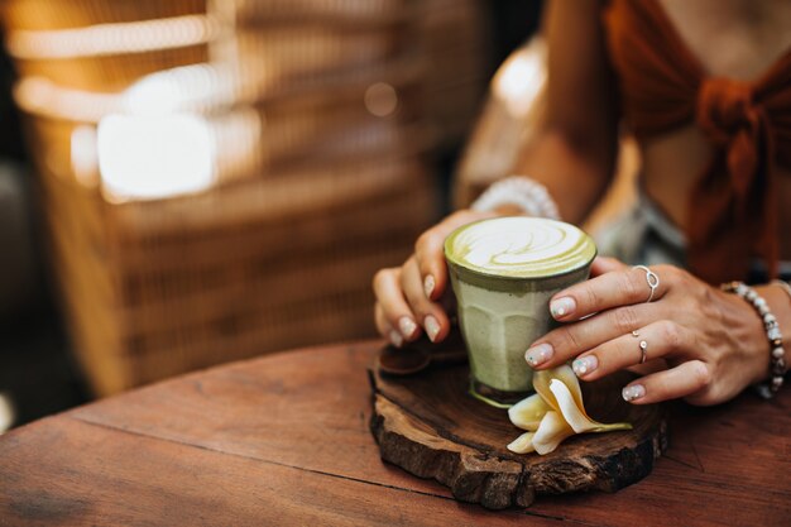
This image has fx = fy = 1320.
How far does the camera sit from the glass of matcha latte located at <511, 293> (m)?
0.693 metres
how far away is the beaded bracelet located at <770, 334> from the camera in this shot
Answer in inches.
30.4 inches
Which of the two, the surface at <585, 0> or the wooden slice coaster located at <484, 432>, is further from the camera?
The surface at <585, 0>
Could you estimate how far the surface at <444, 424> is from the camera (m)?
0.727 metres
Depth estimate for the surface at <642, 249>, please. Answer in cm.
106.9 centimetres
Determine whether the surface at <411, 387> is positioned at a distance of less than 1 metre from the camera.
Yes
